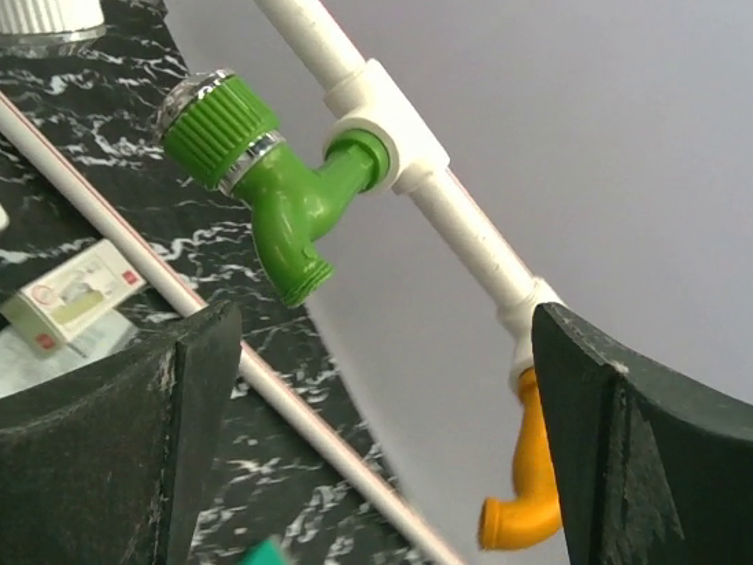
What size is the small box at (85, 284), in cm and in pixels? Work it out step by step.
Real size ≈ 10.8 cm
Edges: (20, 334), (122, 257)
Size in the image = √((122 − 20)² + (334 − 257)²) = 128 px
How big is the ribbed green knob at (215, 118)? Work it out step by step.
Real size ≈ 3.6 cm
Edges: (174, 160), (248, 86)
Size in the image = √((248 − 174)² + (160 − 86)²) = 105 px
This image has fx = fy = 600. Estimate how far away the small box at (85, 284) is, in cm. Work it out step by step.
Distance = focal length × real size / size in the image = 600 × 10.8 / 128 = 50.6 cm
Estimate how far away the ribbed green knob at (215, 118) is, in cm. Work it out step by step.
Distance = focal length × real size / size in the image = 600 × 3.6 / 105 = 20.6 cm
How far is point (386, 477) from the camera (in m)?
0.77
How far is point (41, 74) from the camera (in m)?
0.64
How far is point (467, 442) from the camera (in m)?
0.75
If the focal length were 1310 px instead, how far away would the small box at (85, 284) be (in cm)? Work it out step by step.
Distance = focal length × real size / size in the image = 1310 × 10.8 / 128 = 110.5 cm
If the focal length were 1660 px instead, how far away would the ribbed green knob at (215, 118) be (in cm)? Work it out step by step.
Distance = focal length × real size / size in the image = 1660 × 3.6 / 105 = 56.9 cm
